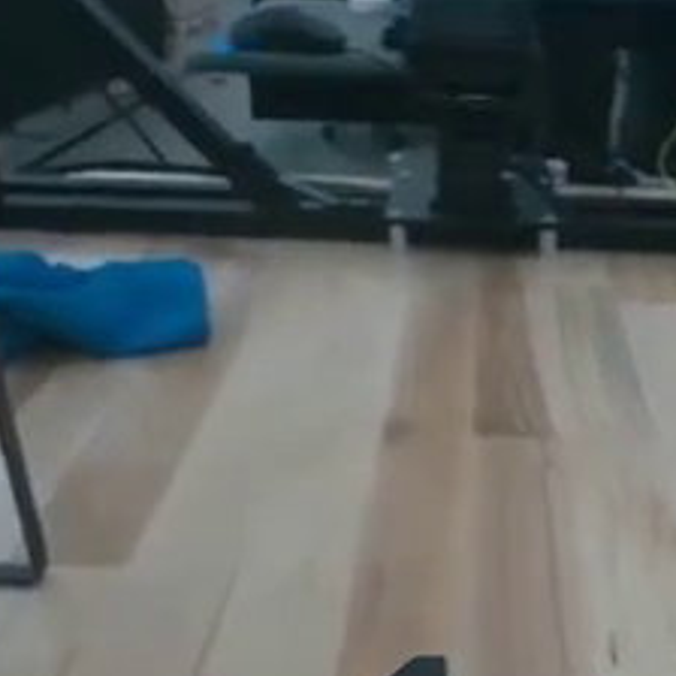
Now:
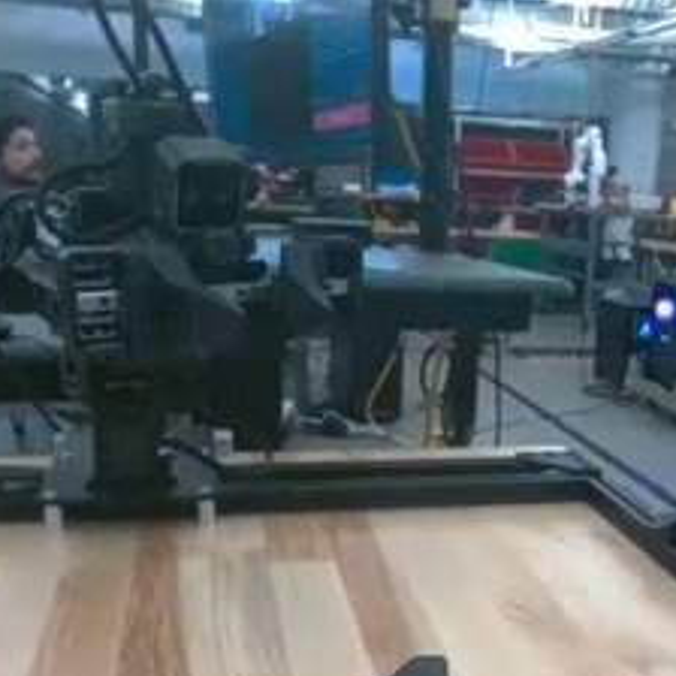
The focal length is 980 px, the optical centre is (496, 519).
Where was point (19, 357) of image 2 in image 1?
[355, 71]
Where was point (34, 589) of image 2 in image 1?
[385, 310]
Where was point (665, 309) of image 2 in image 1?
out of view
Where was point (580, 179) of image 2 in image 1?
out of view
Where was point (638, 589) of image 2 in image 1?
out of view
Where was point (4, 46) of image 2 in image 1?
out of view
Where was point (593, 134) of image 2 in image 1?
out of view
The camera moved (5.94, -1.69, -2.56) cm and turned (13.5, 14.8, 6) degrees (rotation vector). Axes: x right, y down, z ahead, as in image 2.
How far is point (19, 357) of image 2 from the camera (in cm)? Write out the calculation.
Match in image 1: (355, 71)
Lens distortion: small
Without the rotation = (355, 71) rotated by (-13.5, -14.8, -6) degrees = (66, 335)
Shift in x = 66 - 19 = 47 px
Pixels from centre = 66 - 496 = -430 px
Depth = (focal length × move right - pixels from centre × move ahead) / shift = (980 × 5.94 - (-430) × (-2.56)) / 47 = (5821.2 - 1100.8) / 47 = 4720.4 / 47 = 100.4 cm
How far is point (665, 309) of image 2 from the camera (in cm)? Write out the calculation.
Match in image 1: out of view, so can't triangulate
Depth by eye ≈ 533.0 cm
